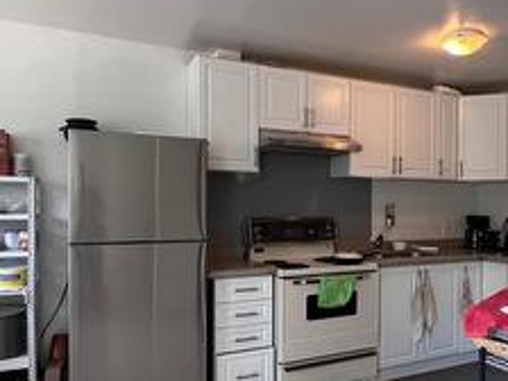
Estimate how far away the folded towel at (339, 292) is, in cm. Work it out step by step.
Opposite edges: (317, 292), (356, 292)
Physical size ≈ 25.7 cm
Size in pixels = 356 - 317 = 39 px
Focal length ≈ 460 px
Depth = focal length * physical size / size in pixels = 460 * 25.7 / 39 = 303.1 cm
